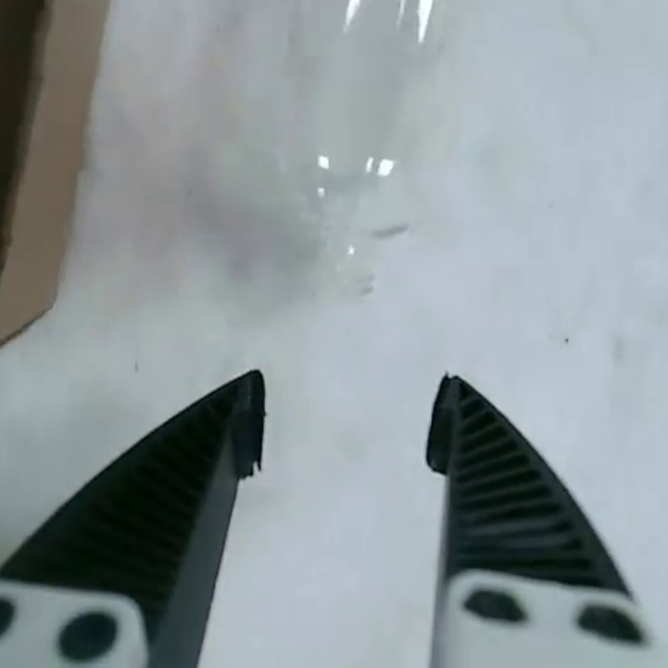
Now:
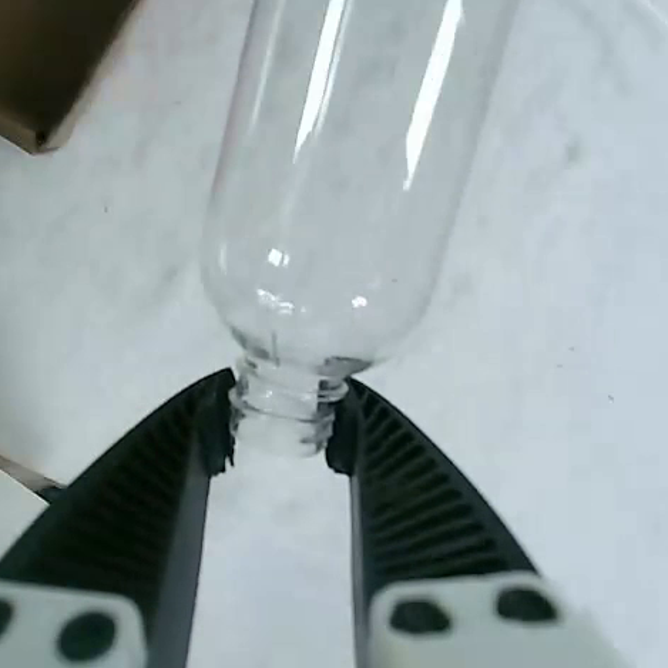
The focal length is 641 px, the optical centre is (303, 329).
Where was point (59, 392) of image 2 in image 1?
hidden
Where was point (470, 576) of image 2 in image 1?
on the gripper
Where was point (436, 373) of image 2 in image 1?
[620, 414]
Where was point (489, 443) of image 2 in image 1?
out of view
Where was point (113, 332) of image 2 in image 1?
hidden
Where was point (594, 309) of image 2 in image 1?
out of view
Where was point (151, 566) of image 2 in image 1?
on the gripper
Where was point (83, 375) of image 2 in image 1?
hidden
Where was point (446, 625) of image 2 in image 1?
on the gripper
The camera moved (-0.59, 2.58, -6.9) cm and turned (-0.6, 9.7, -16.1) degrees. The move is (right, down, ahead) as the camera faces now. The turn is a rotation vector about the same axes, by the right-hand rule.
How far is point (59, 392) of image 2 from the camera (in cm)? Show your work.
Match in image 1: hidden, so can't triangulate
Depth by eye ≈ 24.7 cm
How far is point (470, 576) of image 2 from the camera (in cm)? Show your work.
Match in image 1: it moves with the camera, so can't triangulate
Depth by eye ≈ 8.6 cm
